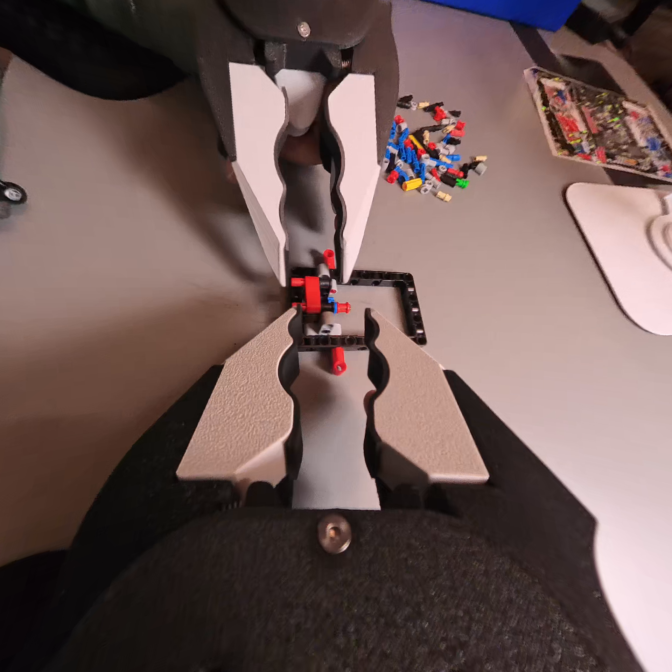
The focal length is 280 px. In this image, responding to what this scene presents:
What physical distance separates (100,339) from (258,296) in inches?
3.52

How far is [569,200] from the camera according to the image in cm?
27.6

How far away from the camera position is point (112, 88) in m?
0.22

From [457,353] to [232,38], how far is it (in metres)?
0.21

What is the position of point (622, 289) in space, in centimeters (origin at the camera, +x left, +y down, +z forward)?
(-24.7, -4.0, 24.3)

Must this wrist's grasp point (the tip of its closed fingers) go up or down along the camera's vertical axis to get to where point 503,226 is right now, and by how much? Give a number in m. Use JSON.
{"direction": "up", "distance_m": 0.082}

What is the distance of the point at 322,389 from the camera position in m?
0.17

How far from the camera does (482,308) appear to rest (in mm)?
213

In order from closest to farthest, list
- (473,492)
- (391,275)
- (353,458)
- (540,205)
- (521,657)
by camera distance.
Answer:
(521,657) < (473,492) < (353,458) < (391,275) < (540,205)

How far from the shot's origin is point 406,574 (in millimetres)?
45

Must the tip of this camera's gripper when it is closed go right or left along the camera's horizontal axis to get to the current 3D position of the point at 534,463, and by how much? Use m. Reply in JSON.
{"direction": "right", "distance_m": 0.046}

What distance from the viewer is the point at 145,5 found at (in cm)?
19.5

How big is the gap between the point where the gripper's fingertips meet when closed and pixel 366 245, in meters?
0.09

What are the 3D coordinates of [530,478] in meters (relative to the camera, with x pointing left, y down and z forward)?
(-0.043, 0.031, 0.062)

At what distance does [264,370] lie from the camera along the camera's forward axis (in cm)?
9.2

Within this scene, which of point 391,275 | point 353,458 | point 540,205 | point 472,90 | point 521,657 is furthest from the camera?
point 472,90

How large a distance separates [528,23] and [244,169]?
58.5 centimetres

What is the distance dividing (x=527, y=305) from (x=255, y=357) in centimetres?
22.0

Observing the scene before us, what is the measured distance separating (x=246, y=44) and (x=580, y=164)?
0.36m

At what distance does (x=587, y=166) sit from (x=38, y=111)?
0.51 m

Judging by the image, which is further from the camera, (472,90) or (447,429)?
(472,90)

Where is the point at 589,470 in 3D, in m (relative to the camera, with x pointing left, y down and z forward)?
(-0.161, 0.086, 0.179)

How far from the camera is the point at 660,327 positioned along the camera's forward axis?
9.22 inches

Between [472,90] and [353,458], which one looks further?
[472,90]

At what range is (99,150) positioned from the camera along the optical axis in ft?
0.67

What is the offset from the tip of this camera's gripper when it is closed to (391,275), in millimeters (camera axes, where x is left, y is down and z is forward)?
(-39, -28, 48)

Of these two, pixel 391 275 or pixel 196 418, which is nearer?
pixel 196 418
